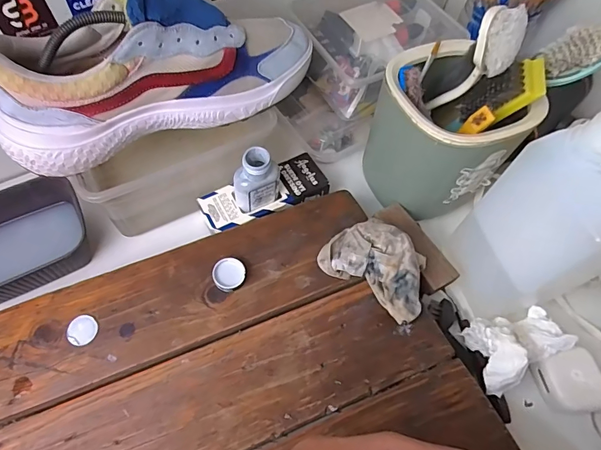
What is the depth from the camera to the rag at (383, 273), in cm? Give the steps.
Edge pixels: (324, 245), (421, 312)
Real size across the view ≈ 10.8 cm
Apparent size = sqrt((421 - 324)^2 + (312 - 245)^2) = 118 px
Focal length ≈ 400 px
Depth = focal length * real size / apparent size = 400 * 10.8 / 118 = 36.6 cm
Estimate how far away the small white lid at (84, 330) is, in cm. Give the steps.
Edge pixels: (66, 330), (98, 330)
Real size across the view ≈ 2.9 cm
Apparent size = 98 - 66 = 32 px
Depth = focal length * real size / apparent size = 400 * 2.9 / 32 = 36.2 cm
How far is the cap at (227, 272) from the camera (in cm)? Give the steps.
Edge pixels: (228, 257), (228, 292)
Real size across the view ≈ 3.3 cm
Apparent size = 292 - 257 = 35 px
Depth = focal length * real size / apparent size = 400 * 3.3 / 35 = 37.7 cm
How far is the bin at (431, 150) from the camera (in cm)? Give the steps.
Edge pixels: (497, 77), (383, 206)
Real size across the view ≈ 17.5 cm
Apparent size = sqrt((497 - 383)^2 + (206 - 77)^2) = 172 px
Depth = focal length * real size / apparent size = 400 * 17.5 / 172 = 40.7 cm
